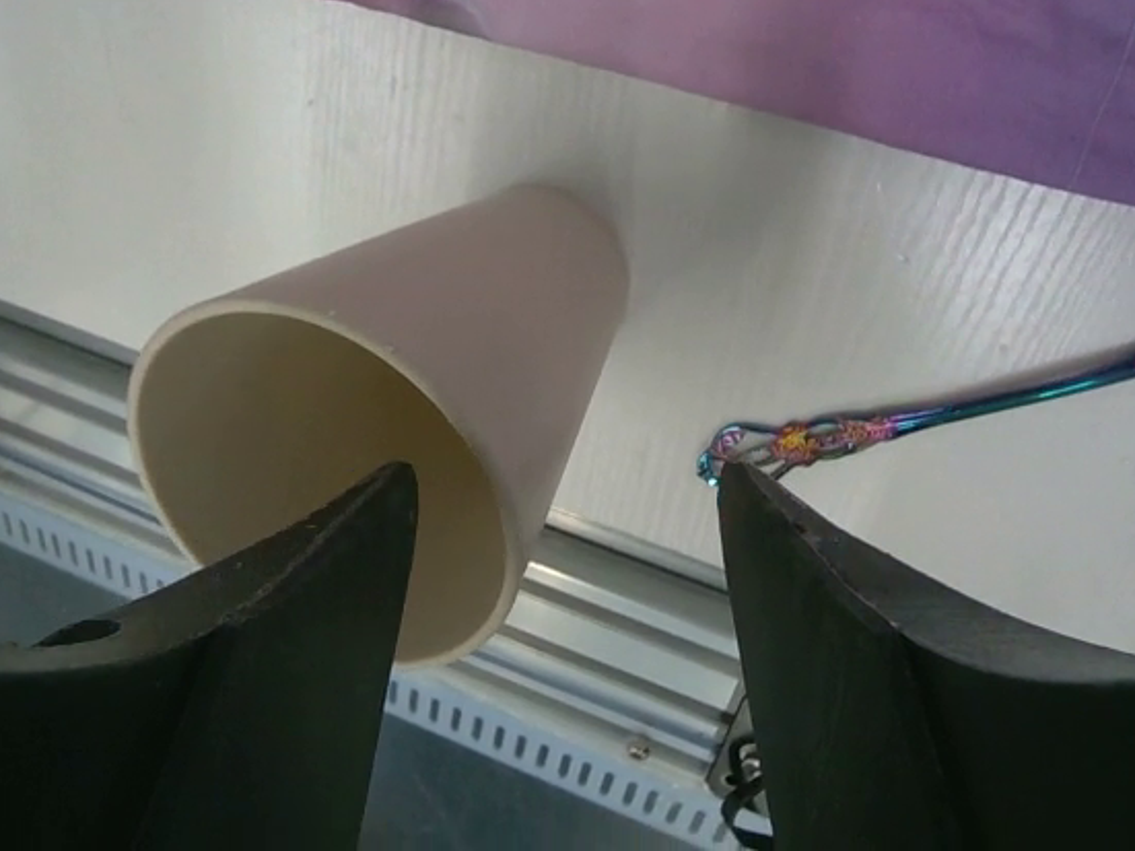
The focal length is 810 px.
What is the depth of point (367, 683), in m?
0.114
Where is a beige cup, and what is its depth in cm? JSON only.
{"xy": [441, 345], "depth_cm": 14.4}
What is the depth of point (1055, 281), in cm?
21.5
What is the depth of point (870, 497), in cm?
26.3
